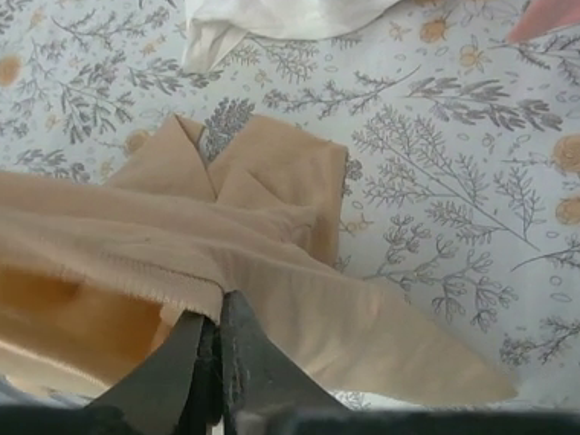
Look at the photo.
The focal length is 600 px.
Input: what is the distance from camera to pixel (63,25) minus the distance to pixel (466,57)
Report lengths in centimeters. Digits only.
Output: 16.8
Input: what is the distance from camera to pixel (489,277) minus the distance to pixel (200,299)
Report lengths in centimeters. Digits only.
Output: 28.9
Input: what is the distance from camera to pixel (37,115) minus the distance to pixel (489,196)
Report lengths in centimeters. Digits only.
Output: 17.9
